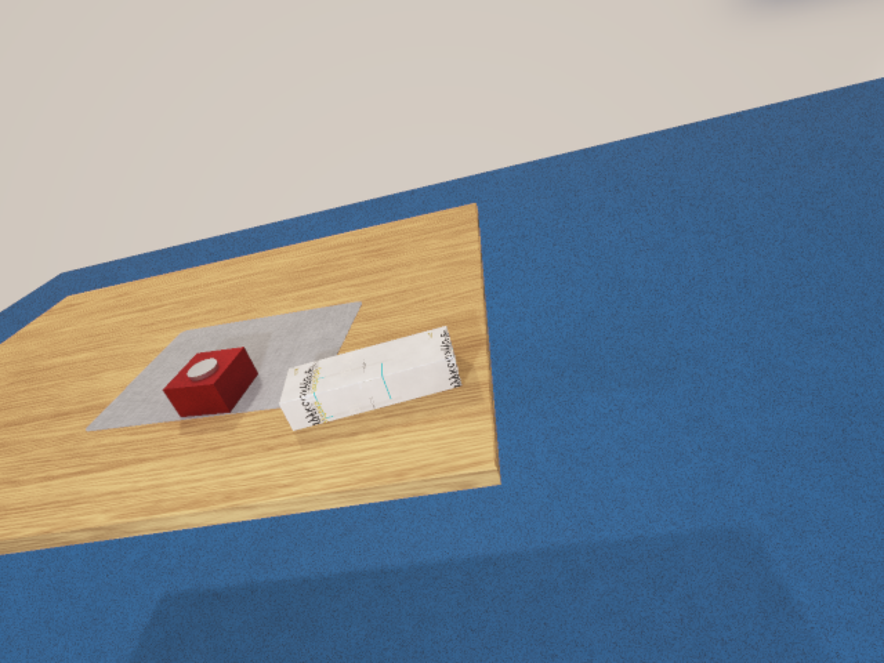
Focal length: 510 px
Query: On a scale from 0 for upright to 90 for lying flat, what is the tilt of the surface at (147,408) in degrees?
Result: 90
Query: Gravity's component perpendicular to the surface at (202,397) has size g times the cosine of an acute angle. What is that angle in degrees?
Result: 90
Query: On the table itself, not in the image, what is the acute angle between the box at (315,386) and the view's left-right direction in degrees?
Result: 6
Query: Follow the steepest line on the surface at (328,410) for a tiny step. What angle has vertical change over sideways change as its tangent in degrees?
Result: 90
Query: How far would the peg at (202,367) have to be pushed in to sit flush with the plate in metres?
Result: 0.007
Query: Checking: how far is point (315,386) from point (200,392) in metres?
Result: 0.196
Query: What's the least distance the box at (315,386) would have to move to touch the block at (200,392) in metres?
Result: 0.105
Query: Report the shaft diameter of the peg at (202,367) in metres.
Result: 0.044
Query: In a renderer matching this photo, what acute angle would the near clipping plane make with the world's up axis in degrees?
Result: 30
